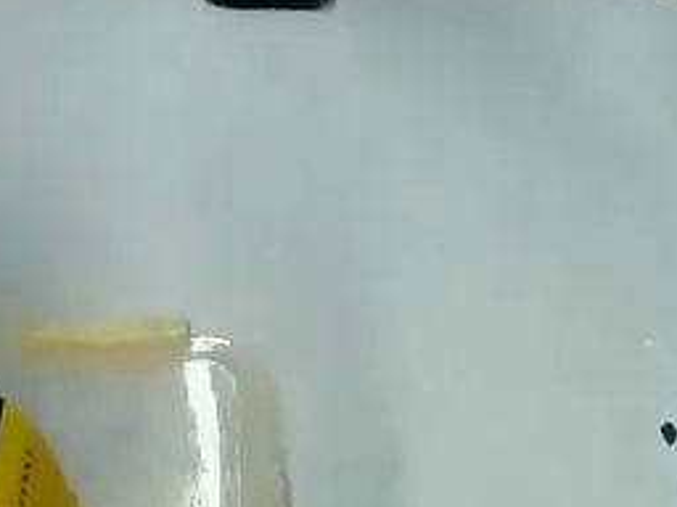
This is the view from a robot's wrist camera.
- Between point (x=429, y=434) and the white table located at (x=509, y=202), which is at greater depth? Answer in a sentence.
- When point (x=429, y=434) and the white table located at (x=509, y=202) are compared by camera distance, the farther is the white table located at (x=509, y=202).
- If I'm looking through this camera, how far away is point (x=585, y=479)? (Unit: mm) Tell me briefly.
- Looking through the camera, point (x=585, y=479) is about 218 mm away.
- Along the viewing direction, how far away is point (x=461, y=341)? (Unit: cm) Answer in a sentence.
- Relative to the camera, point (x=461, y=341) sits at a depth of 24.8 cm.
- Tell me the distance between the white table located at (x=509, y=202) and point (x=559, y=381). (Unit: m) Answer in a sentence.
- In the real scene, the white table located at (x=509, y=202) and point (x=559, y=381) are separated by 0.104 m, point to point.
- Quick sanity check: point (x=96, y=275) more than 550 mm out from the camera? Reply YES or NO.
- NO.
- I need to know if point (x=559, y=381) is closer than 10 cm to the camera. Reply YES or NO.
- NO.
